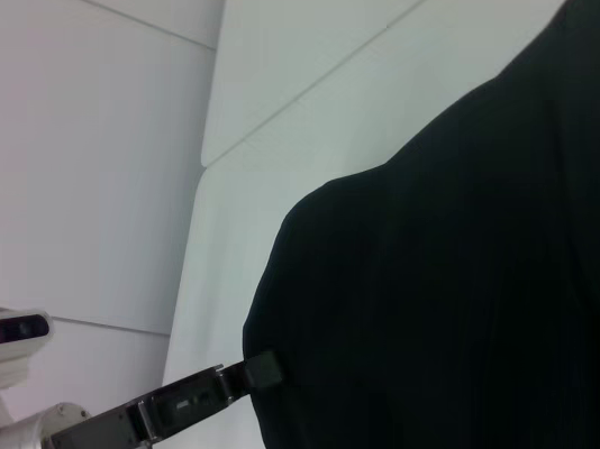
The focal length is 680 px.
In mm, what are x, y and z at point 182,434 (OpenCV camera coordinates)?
(-119, 214, 697)

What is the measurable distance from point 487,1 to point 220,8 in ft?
2.056

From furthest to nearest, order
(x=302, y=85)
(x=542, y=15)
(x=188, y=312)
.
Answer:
1. (x=188, y=312)
2. (x=302, y=85)
3. (x=542, y=15)

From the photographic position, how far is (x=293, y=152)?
2.007 feet

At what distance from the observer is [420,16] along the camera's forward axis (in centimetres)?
46.8

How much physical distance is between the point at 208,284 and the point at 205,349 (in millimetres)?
74

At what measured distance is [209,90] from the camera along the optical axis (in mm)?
942

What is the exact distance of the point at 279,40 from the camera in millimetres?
716

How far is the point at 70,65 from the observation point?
85.3 cm

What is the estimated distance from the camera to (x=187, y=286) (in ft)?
2.615

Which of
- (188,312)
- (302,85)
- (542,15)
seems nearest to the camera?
(542,15)

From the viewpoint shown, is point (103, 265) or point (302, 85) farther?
point (103, 265)

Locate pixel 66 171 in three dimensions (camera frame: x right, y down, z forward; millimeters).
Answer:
(-281, -64, 837)

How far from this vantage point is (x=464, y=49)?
412 millimetres

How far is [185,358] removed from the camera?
2.439ft

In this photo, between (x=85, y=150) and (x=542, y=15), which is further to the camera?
(x=85, y=150)

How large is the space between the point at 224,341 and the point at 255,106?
253mm

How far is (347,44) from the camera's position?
22.12 inches

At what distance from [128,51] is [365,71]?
47.0 centimetres

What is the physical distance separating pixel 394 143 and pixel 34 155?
0.525 meters

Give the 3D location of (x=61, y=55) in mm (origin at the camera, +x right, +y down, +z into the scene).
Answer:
(-291, -207, 850)

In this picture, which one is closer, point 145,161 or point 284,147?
point 284,147

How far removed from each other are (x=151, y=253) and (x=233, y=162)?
19.6 cm
